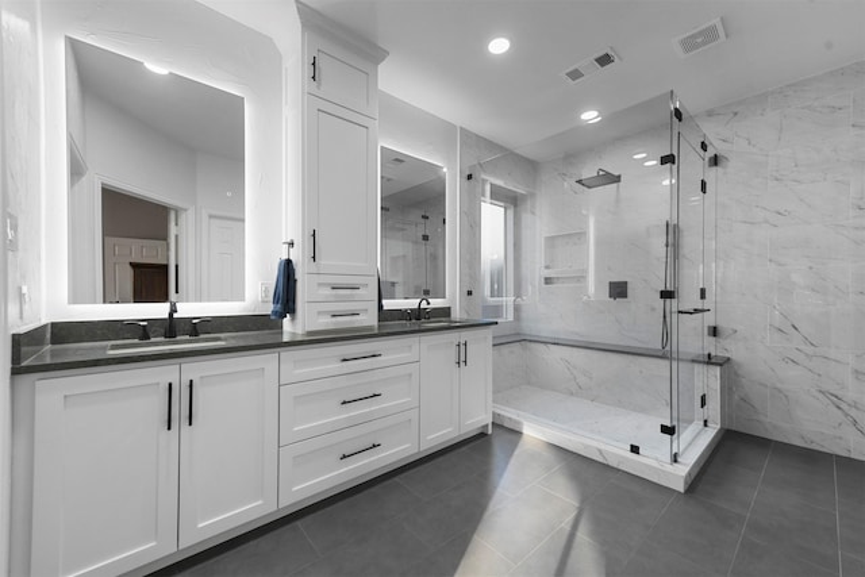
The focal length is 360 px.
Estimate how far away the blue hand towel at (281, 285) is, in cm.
210.7
